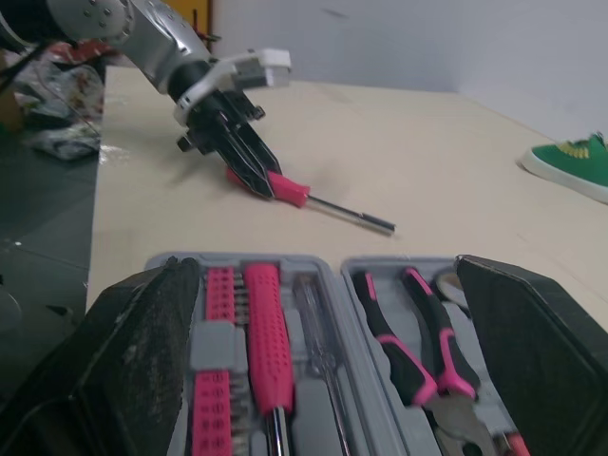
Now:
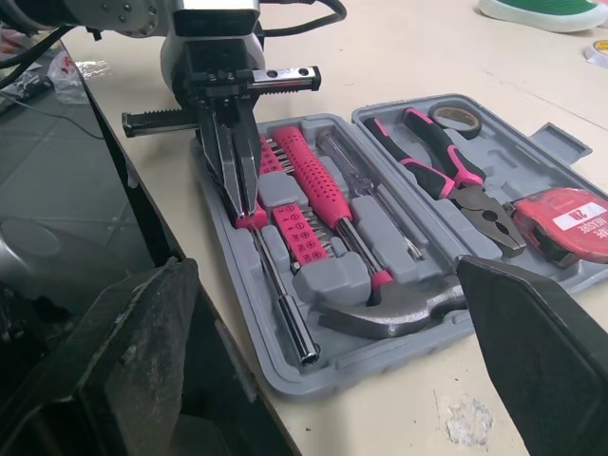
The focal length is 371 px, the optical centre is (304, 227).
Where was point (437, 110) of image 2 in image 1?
[444, 275]
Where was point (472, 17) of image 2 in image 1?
[513, 170]
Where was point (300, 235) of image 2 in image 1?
[212, 423]
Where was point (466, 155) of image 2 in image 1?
[462, 347]
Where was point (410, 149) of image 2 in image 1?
[398, 321]
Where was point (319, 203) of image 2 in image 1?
[258, 377]
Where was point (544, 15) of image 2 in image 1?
[591, 183]
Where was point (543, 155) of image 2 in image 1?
hidden
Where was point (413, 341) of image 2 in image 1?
out of view
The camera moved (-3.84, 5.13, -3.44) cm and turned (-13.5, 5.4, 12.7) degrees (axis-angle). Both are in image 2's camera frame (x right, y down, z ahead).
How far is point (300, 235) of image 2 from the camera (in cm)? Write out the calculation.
Match in image 1: (212, 423)
Lens distortion: small
Without the rotation = (212, 423) rotated by (13.5, -5.4, -12.7) degrees = (218, 343)
Shift in y = 343 − 235 = 108 px
Pixels from centre = 343 − 227 = 116 px
Depth = (focal length × move down − pixels from centre × move ahead) / shift = (371 × 5.13 − 116 × (-3.44)) / 108 = (1903.23 − (-399.04)) / 108 = 2302.27 / 108 = 21.3 cm
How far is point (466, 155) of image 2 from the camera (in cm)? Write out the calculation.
Match in image 1: (462, 347)
Lens distortion: small
Without the rotation = (462, 347) rotated by (13.5, -5.4, -12.7) degrees = (429, 223)
Shift in y = 223 − 155 = 68 px
Pixels from centre = 223 − 227 = -4 px
Depth = (focal length × move down − pixels from centre × move ahead) / shift = (371 × 5.13 − (-4) × (-3.44)) / 68 = (1903.23 − 13.76) / 68 = 1889.47 / 68 = 27.8 cm
